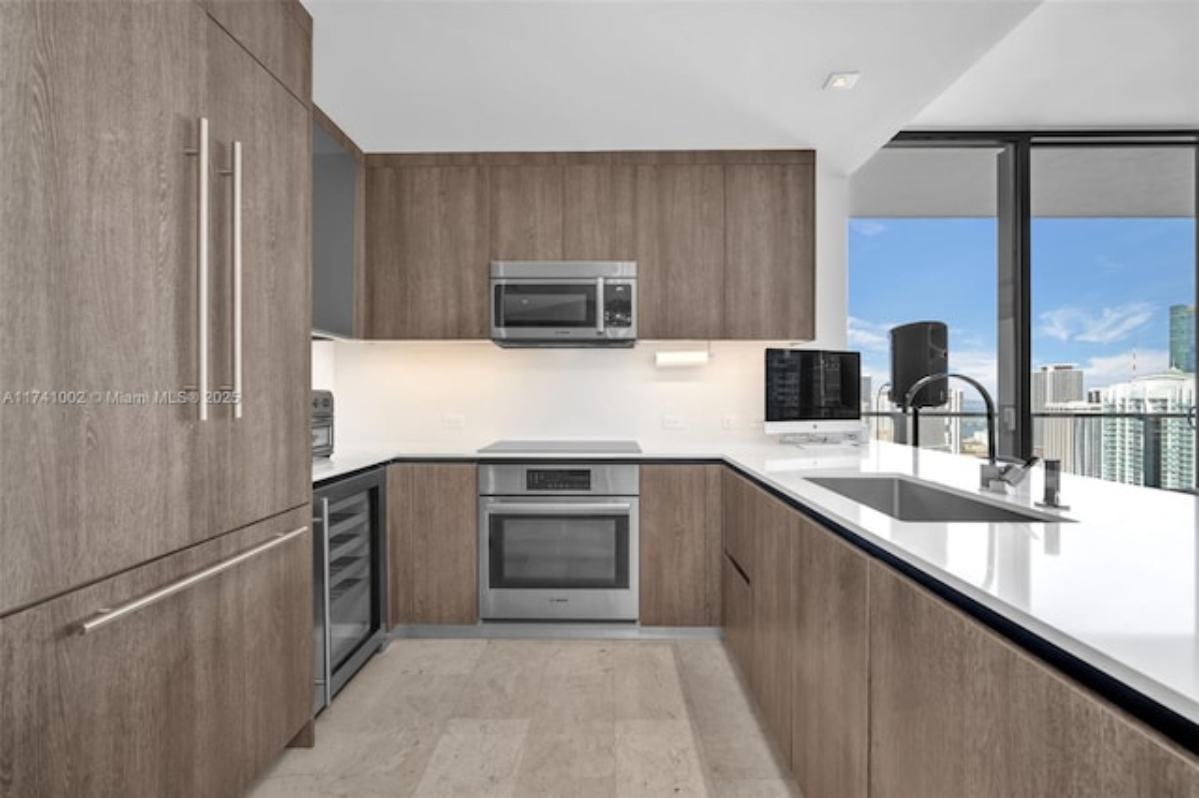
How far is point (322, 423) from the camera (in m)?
2.799
